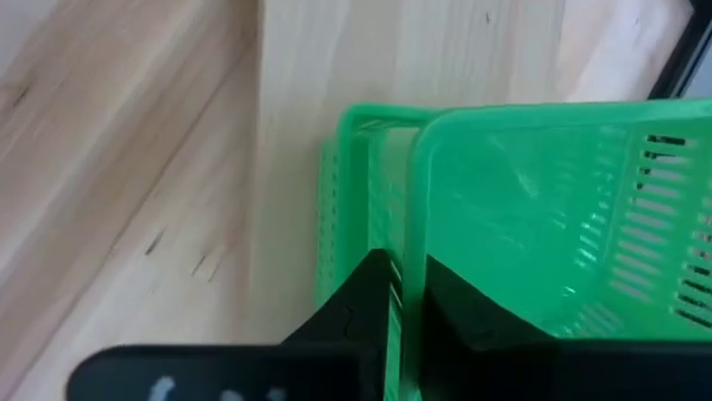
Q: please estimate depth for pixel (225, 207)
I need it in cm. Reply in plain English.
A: 22.7 cm, roughly.
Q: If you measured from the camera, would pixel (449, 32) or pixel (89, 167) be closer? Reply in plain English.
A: Going with pixel (89, 167).
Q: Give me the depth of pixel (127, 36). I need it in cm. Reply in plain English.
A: Its depth is about 19.2 cm.
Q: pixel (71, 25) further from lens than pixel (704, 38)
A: No
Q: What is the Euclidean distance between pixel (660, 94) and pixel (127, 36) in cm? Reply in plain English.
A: They're about 46.3 cm apart.
